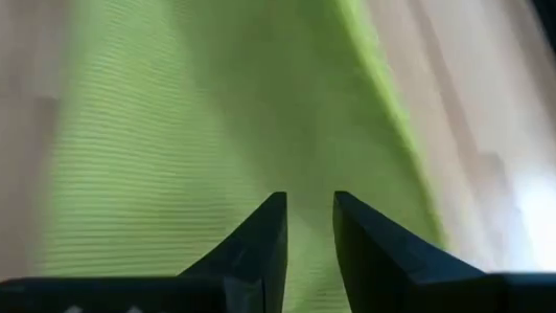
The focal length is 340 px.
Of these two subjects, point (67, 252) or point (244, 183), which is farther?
point (244, 183)

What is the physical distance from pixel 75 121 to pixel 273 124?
0.258 feet

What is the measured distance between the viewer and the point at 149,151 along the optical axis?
0.444 ft

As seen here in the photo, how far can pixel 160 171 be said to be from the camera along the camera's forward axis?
0.441 feet

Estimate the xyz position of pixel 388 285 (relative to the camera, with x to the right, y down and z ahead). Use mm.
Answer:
(21, 25, 66)

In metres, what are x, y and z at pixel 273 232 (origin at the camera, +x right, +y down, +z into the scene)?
(-0.001, 0.017, 0.075)

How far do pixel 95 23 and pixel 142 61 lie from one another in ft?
0.074

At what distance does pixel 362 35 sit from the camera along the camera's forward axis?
173mm

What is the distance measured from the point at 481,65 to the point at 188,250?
0.599 feet

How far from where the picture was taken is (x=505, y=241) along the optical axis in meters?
0.162

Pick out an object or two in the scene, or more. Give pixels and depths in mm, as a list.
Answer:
- lime green towel [223,115]: 148 mm

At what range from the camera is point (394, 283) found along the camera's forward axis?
0.063m

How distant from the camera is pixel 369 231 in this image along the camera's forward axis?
7.6 centimetres

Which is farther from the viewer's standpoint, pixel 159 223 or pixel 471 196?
pixel 471 196

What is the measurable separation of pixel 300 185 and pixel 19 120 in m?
0.109

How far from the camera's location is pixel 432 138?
166 mm

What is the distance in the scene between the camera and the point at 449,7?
0.639 ft
